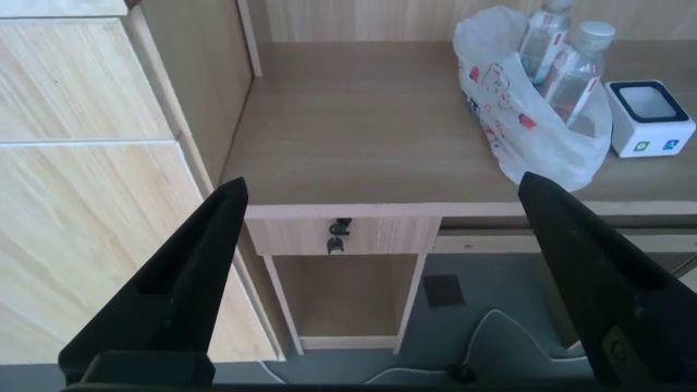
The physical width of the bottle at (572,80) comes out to 5.5 centimetres.
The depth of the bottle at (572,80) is 41.7 centimetres.
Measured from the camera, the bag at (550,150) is 43.0 centimetres away.
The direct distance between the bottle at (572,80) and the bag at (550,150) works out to 8.5 centimetres.
